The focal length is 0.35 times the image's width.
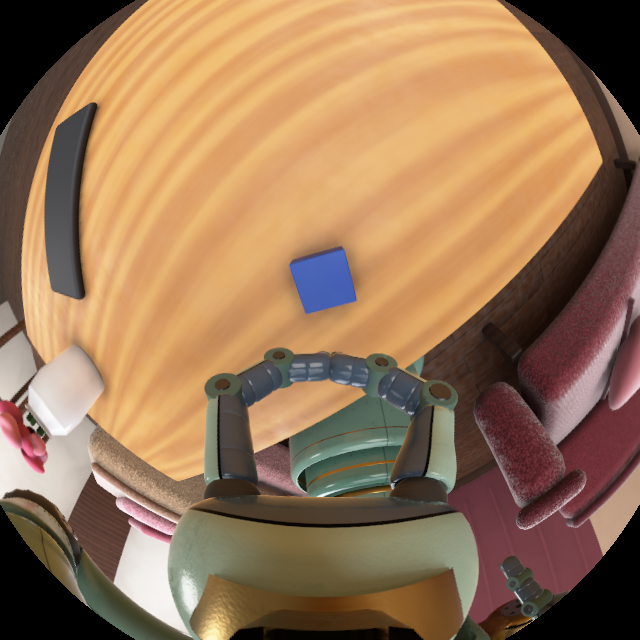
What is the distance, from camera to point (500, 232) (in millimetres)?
162

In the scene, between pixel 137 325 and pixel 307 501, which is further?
pixel 137 325

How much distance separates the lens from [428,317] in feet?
0.676

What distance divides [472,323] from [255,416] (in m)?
0.851

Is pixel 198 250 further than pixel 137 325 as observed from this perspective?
No

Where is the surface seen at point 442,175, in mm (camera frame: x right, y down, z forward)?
(107, -126, 145)

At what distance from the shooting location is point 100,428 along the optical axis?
0.411 m

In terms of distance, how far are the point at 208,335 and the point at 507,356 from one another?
0.887 metres

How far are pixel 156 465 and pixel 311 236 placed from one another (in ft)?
2.344

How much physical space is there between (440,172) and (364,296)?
0.446 feet

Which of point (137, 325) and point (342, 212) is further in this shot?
point (137, 325)

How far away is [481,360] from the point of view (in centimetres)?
83.1

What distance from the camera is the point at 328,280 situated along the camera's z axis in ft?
0.561

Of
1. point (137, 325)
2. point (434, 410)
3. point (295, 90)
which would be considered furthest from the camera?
point (137, 325)

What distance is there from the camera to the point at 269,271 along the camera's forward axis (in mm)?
187

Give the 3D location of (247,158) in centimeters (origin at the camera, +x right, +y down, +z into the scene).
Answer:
(-6.0, -13.3, 14.3)

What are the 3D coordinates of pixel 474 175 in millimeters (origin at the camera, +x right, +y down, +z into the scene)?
(144, -134, 140)

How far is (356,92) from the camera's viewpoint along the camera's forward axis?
11.4cm

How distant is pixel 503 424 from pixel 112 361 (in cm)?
92.1

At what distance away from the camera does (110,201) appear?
144mm

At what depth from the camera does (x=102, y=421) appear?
348mm

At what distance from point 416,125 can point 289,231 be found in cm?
15.0

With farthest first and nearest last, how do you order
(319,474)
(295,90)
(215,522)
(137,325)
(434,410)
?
(319,474) > (137,325) > (295,90) > (434,410) > (215,522)
